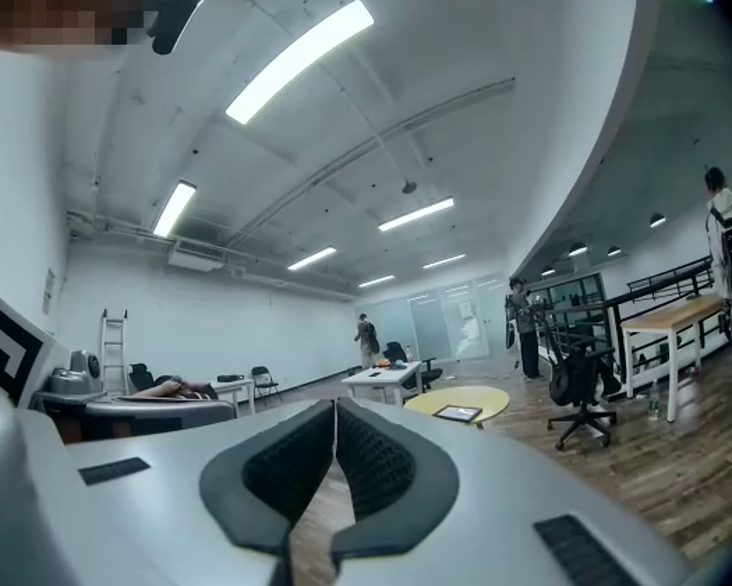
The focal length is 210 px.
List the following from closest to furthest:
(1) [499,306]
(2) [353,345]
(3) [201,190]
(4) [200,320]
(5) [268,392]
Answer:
(3) [201,190] < (4) [200,320] < (5) [268,392] < (1) [499,306] < (2) [353,345]

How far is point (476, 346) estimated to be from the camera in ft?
19.686

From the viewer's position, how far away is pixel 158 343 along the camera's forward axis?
262.6 cm

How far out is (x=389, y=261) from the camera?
7426 millimetres

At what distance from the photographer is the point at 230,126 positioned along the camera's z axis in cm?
165.4

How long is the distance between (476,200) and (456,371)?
396.1 centimetres

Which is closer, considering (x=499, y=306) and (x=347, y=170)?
(x=347, y=170)

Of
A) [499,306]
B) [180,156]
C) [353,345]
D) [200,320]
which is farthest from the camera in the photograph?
[353,345]

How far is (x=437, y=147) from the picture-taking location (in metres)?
2.812

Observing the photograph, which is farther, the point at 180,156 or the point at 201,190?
the point at 201,190

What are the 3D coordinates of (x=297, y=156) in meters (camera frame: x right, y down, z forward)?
(-0.843, -1.780, 2.371)

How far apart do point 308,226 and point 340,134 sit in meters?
2.460

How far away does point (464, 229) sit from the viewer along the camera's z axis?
19.355ft

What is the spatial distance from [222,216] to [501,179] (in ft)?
17.501

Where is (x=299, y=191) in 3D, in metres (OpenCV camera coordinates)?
(-0.952, -1.497, 2.820)

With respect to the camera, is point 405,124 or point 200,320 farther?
point 200,320

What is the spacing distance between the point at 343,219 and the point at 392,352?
114.54 inches

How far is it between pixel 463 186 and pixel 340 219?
2.631 metres

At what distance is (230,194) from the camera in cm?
261.9

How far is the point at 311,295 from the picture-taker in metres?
6.404

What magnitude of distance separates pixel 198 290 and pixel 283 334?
2.349 meters

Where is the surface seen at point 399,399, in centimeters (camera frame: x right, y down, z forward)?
(31.9, 96.0, 179.7)

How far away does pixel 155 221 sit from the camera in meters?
2.336
